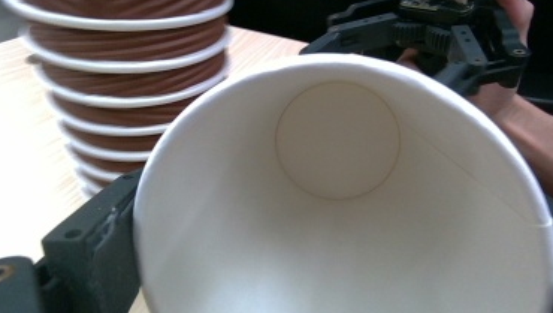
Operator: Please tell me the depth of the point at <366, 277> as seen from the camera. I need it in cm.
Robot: 9.4 centimetres.
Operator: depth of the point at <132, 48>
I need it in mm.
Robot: 121 millimetres.
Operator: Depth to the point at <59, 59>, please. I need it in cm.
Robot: 12.1 centimetres.
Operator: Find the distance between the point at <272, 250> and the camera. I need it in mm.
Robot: 101 millimetres.
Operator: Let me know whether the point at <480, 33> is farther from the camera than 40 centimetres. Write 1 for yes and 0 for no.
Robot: 0
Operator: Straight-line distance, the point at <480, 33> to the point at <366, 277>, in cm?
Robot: 19.4 centimetres.
